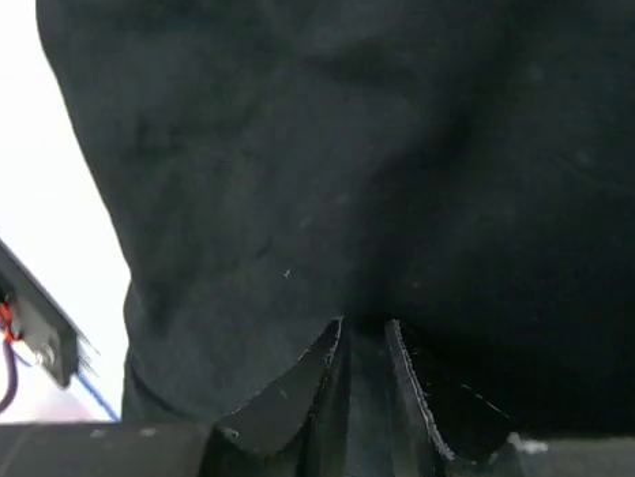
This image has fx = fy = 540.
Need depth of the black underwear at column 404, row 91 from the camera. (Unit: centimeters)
Depth: 10.6 cm.

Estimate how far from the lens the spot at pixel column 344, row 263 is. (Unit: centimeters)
Looks like 13.4 cm.

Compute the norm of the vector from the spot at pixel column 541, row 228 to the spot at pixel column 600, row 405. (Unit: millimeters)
About 42 mm, straight-line.

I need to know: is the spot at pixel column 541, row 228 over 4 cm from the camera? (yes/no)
Yes

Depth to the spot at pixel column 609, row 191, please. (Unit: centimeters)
Depth: 9.1 cm.

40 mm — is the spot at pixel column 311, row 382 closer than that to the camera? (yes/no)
No

